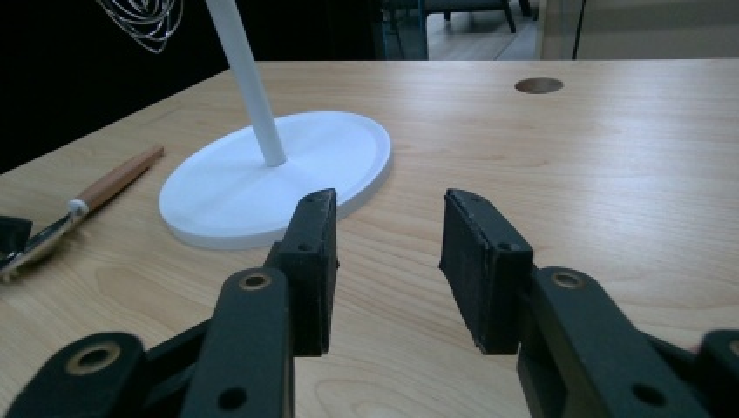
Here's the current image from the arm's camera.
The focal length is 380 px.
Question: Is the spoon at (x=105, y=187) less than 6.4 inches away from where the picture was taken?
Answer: No.

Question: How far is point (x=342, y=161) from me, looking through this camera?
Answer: 32.2 centimeters.

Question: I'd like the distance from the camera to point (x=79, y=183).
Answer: 40.2 centimeters.

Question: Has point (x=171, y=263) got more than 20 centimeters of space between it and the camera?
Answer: Yes.

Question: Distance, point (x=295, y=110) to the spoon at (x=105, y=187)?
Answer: 22.3 centimeters.

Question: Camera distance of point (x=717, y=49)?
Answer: 118.7 centimeters.

